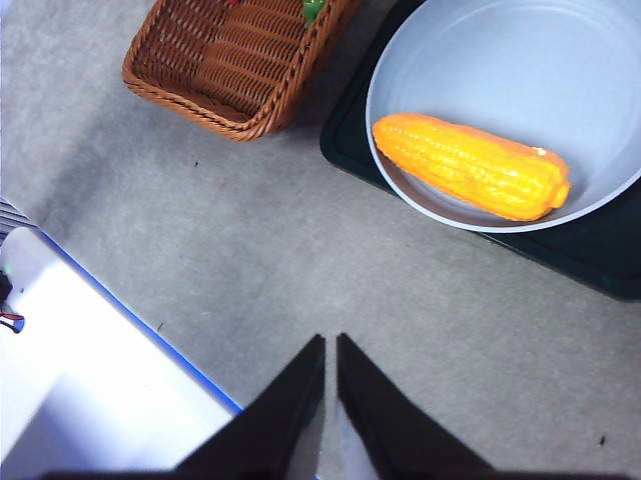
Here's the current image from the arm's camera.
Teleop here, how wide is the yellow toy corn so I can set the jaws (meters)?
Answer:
0.045 m
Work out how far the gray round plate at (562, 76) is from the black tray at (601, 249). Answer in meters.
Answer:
0.125 m
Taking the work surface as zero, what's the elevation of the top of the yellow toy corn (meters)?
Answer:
0.049 m
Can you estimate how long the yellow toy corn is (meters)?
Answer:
0.132 m
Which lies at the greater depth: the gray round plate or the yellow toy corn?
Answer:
the gray round plate
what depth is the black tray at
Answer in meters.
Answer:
0.282 m
